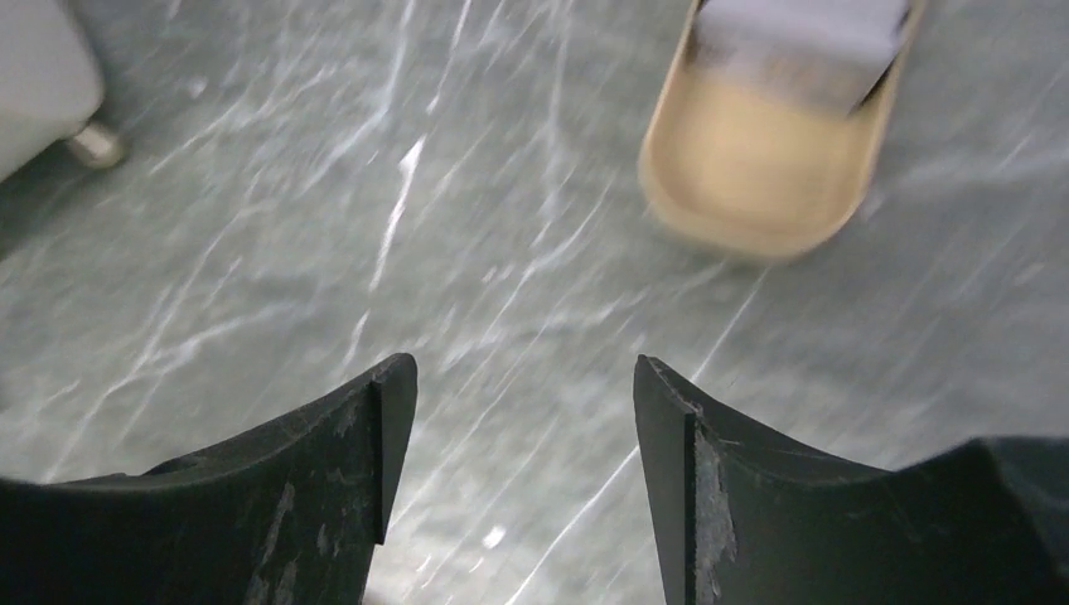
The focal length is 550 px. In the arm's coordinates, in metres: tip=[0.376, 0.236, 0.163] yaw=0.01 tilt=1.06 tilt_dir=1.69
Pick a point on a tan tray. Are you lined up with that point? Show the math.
Tan tray: at (755, 167)
Going straight down, the gripper lands at: (590, 382)
Offset right in the picture ≈ 0.092 m
Offset up in the picture ≈ 0.114 m
Picture right, in the arm's axes = (cos(yaw), sin(yaw)) = (cos(0.01), sin(0.01)) = (1.000, 0.010)
Picture up, in the arm's axes = (-sin(yaw), cos(yaw)) = (-0.010, 1.000)
Move = offset right × picture right + offset up × picture up = 0.092 × (1.000, 0.010) + 0.114 × (-0.010, 1.000) = (0.091, 0.115) m
Target = tip + move = (0.376, 0.236) + (0.091, 0.115) = (0.467, 0.351) m
Distance to move = √(0.091² + 0.115²) = 0.147 m
Lined up (within 0.02 m)? 0.147 ≥ 0.02, so no
